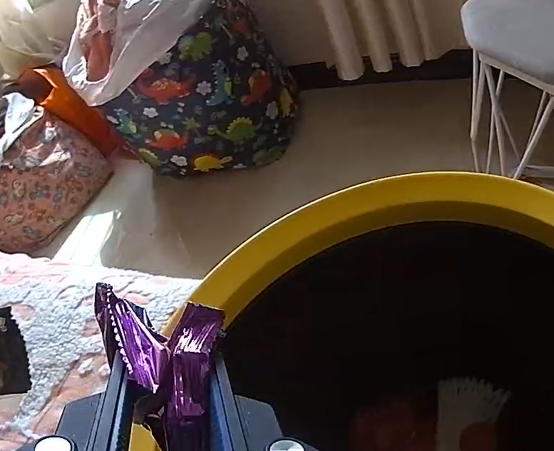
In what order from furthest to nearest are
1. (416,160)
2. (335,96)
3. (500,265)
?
(335,96), (416,160), (500,265)

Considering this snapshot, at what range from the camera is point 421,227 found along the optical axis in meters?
0.244

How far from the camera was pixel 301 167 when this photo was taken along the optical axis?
3.841 ft

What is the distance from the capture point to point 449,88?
1.198 meters

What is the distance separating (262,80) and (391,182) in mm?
949

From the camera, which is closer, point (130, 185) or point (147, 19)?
point (147, 19)

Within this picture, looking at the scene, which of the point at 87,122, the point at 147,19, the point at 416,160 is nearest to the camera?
the point at 147,19

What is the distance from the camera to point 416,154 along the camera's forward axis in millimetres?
1070

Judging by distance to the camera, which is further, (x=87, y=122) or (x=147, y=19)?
(x=87, y=122)

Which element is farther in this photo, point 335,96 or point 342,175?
point 335,96

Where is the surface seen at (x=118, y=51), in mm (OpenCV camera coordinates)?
(-363, -432, 953)

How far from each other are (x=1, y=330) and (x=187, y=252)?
92.0 centimetres

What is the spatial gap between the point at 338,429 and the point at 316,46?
46.02 inches

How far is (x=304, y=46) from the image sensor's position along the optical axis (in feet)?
4.158

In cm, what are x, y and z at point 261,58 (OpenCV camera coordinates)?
(-2.5, -45.0, 112.7)

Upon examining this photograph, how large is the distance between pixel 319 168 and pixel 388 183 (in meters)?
0.909

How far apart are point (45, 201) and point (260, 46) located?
2.748 feet

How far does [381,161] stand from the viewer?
1093 millimetres

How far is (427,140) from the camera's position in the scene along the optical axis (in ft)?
3.584

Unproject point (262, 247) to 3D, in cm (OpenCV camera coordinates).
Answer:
(-0.8, 1.3, 24.7)

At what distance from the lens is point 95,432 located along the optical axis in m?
0.077

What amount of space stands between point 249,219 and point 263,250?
33.73 inches

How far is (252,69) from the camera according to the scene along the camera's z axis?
3.578ft
